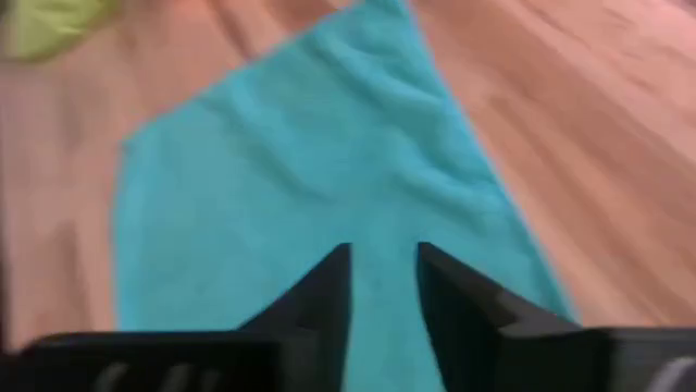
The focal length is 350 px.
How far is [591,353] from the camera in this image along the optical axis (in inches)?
1.49

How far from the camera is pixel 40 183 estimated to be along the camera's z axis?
359 millimetres

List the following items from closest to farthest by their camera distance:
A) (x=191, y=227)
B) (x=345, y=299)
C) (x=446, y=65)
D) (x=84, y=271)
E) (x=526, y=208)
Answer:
1. (x=345, y=299)
2. (x=526, y=208)
3. (x=446, y=65)
4. (x=191, y=227)
5. (x=84, y=271)

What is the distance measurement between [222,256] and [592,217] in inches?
9.19

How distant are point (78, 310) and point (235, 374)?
34.6 centimetres

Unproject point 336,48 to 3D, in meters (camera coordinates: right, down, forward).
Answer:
(-0.014, -0.114, 0.269)

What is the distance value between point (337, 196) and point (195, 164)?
0.439 ft

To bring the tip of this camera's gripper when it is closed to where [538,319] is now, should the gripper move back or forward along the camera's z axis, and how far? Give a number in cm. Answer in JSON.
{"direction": "back", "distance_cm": 4.9}

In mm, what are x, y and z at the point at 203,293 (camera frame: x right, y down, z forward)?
(-108, 70, 252)

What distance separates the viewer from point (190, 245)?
10.52 inches

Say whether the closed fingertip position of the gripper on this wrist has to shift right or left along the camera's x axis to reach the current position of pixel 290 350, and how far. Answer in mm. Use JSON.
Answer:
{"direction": "left", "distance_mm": 18}

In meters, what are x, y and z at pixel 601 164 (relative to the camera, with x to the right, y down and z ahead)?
(0.132, -0.017, 0.186)

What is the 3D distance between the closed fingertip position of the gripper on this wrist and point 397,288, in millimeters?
104

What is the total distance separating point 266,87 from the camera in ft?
0.931

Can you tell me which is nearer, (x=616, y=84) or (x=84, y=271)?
(x=616, y=84)

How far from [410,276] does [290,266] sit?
3.15 inches

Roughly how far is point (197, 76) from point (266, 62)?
0.075 metres

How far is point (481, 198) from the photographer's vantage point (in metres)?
0.203

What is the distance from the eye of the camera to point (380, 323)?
0.204 m

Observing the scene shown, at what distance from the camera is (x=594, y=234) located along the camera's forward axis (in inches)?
7.03

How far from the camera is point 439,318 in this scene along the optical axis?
83 mm

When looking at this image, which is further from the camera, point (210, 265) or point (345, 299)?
point (210, 265)

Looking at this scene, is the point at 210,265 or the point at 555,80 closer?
the point at 555,80

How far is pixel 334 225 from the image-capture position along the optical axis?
230mm

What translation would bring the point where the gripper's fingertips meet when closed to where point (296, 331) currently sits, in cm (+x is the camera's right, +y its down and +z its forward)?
(-2.0, 0.3, -5.4)

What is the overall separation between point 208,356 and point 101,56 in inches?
18.56

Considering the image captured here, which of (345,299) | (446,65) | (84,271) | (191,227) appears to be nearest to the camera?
(345,299)
